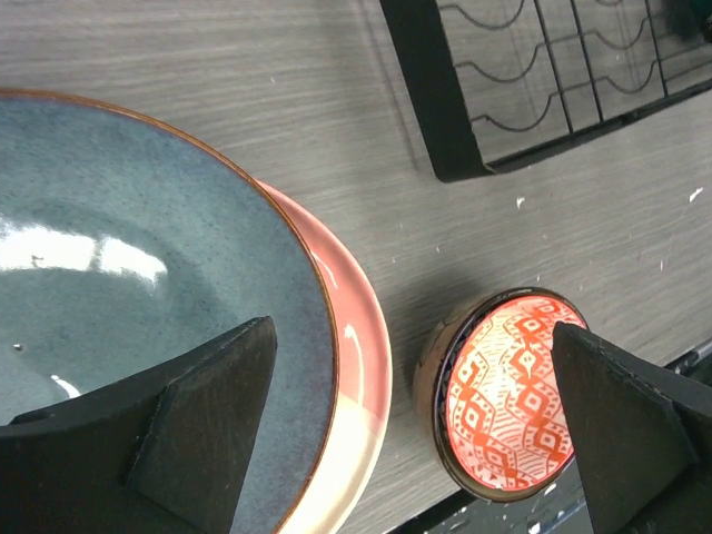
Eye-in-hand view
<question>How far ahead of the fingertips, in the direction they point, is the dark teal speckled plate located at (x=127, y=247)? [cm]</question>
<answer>4.9cm.</answer>
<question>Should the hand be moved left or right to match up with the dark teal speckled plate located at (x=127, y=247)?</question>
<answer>Left.</answer>
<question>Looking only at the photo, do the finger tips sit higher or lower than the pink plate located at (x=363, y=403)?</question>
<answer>Higher.</answer>
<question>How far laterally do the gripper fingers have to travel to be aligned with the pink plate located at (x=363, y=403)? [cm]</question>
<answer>Left 2.6cm.</answer>
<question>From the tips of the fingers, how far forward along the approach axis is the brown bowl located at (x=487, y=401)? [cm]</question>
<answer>6.0cm.</answer>
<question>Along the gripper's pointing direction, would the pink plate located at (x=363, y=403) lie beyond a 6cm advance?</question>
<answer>No.</answer>
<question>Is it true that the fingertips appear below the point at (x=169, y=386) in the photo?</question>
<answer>No.</answer>
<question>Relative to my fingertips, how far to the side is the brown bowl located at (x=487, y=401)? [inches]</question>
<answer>Right 1.9in.</answer>
